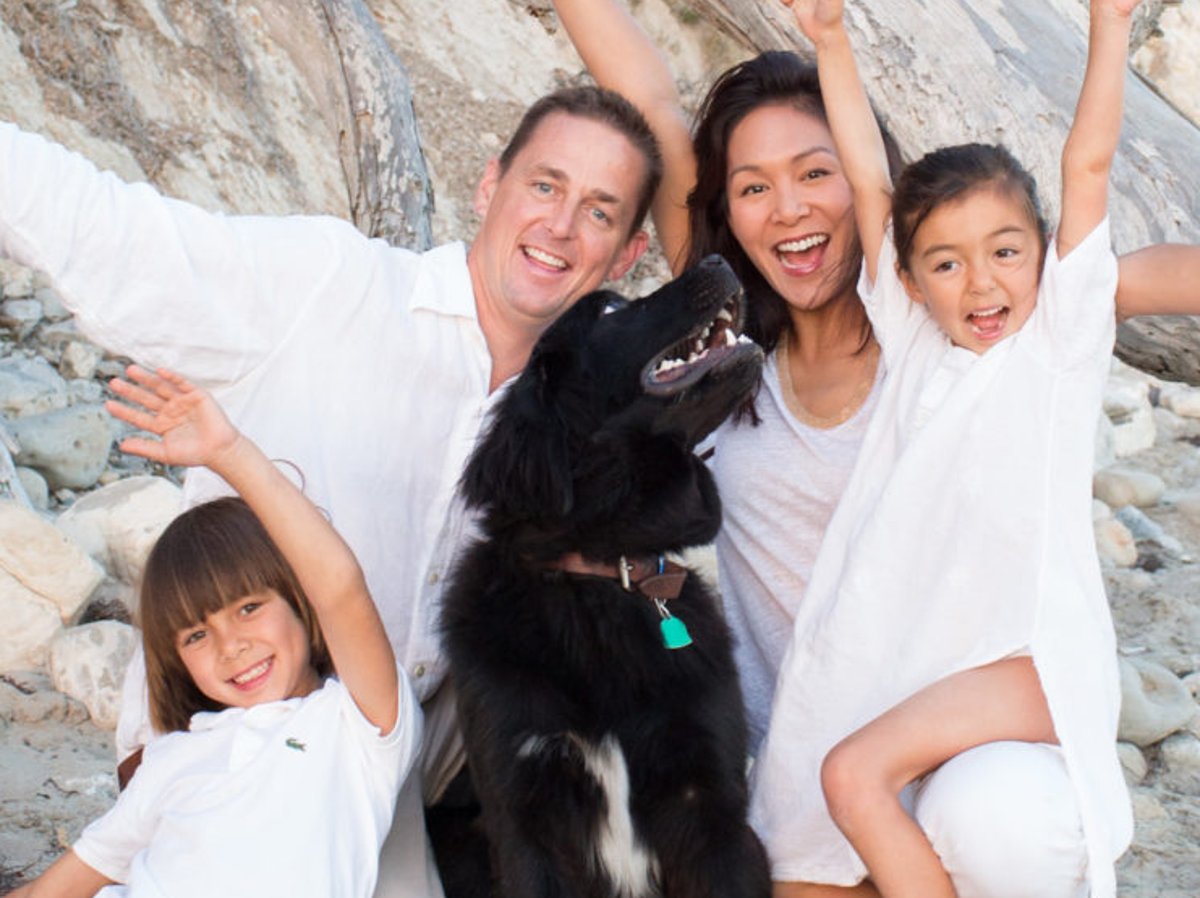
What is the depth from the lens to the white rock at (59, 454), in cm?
501.6
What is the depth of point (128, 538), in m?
4.340
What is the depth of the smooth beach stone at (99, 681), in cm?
376.4
